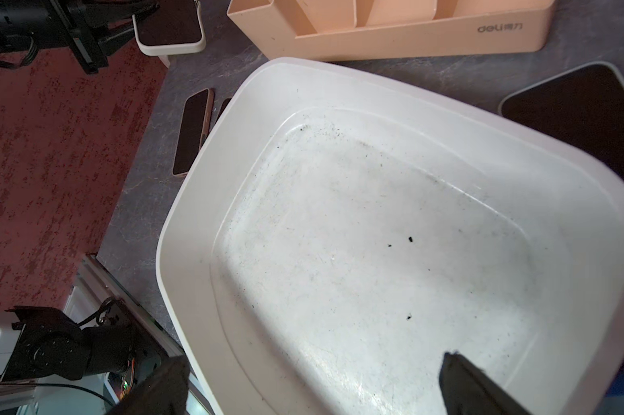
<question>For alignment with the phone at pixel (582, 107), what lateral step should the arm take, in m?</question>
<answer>right by 0.200m</answer>
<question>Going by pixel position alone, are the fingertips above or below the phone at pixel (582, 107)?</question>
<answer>below</answer>
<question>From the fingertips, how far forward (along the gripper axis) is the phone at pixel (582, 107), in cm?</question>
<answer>15.3cm</answer>
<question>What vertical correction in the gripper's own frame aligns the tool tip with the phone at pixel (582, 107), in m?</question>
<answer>up by 0.067m</answer>
